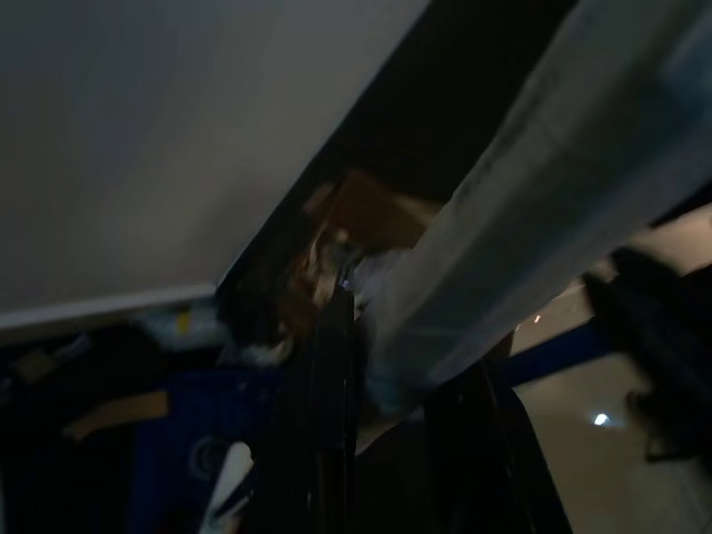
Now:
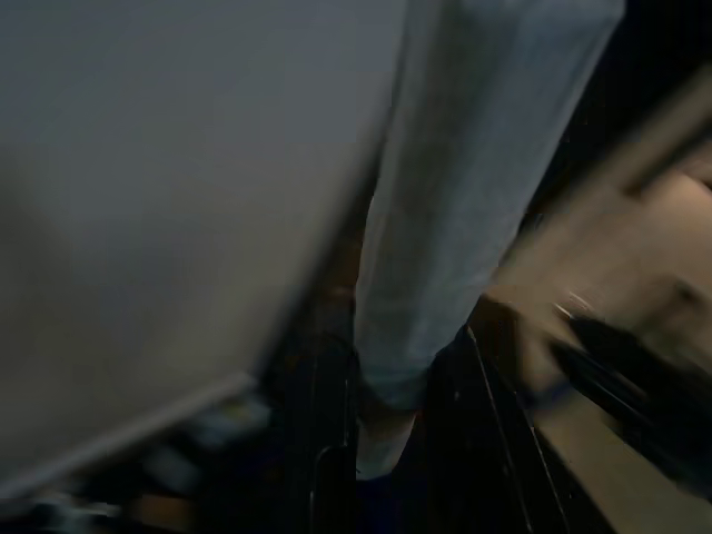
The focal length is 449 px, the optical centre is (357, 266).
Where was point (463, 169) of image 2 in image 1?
moved
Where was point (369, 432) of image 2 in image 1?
on the gripper
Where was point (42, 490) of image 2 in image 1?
out of view
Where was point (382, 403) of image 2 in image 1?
on the gripper
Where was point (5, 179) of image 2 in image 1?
out of view
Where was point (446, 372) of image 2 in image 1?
on the gripper
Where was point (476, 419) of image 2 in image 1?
on the gripper
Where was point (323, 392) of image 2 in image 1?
on the gripper
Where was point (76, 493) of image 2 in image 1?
out of view
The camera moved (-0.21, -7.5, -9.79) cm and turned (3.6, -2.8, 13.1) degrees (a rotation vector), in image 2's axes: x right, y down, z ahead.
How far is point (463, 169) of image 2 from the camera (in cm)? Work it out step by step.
Same point in image 1: it moved, so can't triangulate
Depth by eye ≈ 5.5 cm
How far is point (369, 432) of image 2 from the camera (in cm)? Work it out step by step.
Same point in image 1: it moves with the camera, so can't triangulate
Depth by eye ≈ 9.3 cm
